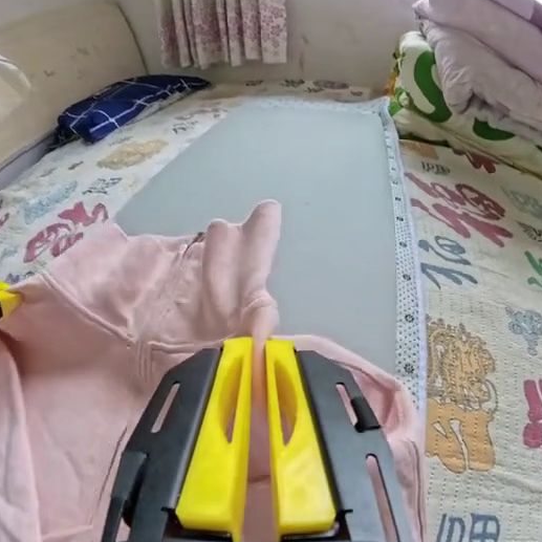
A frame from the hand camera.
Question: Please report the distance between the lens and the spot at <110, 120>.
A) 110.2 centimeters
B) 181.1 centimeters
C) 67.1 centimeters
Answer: A) 110.2 centimeters

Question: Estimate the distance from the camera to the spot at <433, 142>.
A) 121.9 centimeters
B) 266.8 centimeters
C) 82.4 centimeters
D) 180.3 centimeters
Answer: C) 82.4 centimeters

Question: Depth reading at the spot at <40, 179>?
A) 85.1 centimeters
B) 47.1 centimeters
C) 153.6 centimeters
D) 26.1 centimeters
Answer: A) 85.1 centimeters

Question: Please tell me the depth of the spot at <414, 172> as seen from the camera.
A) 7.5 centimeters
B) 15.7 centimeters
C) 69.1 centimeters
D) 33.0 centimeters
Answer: C) 69.1 centimeters

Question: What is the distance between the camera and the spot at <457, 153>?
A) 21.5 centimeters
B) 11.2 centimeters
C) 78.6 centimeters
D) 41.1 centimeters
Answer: C) 78.6 centimeters

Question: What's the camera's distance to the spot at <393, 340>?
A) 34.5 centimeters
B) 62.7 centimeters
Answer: A) 34.5 centimeters

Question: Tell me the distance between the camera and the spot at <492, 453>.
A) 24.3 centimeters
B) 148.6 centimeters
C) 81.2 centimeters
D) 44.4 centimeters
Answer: A) 24.3 centimeters

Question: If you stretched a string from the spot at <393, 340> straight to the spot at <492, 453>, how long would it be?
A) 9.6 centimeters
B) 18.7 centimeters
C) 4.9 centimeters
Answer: B) 18.7 centimeters

